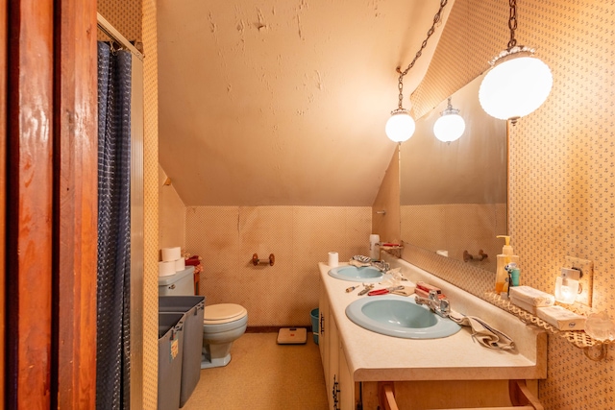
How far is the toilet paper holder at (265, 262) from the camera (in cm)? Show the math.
Endpoints: (251, 260), (275, 260)
Real size ≈ 25.8 cm
Apparent size = 275 - 251 = 24 px
Focal length ≈ 270 px
Distance from the camera = focal length × real size / apparent size = 270 × 25.8 / 24 = 290.2 cm
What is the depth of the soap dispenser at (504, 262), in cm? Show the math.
Endpoints: (508, 235), (506, 292)
Real size ≈ 21.5 cm
Apparent size = √((508 - 506)² + (292 - 235)²) = 57 px
Distance from the camera = focal length × real size / apparent size = 270 × 21.5 / 57 = 101.8 cm
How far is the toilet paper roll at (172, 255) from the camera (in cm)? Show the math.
Endpoints: (160, 254), (181, 254)
Real size ≈ 17.4 cm
Apparent size = 181 - 160 = 21 px
Distance from the camera = focal length × real size / apparent size = 270 × 17.4 / 21 = 223.7 cm
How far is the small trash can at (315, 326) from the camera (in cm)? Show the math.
Endpoints: (314, 308), (314, 343)
Real size ≈ 34.5 cm
Apparent size = 343 - 308 = 35 px
Distance from the camera = focal length × real size / apparent size = 270 × 34.5 / 35 = 266.1 cm
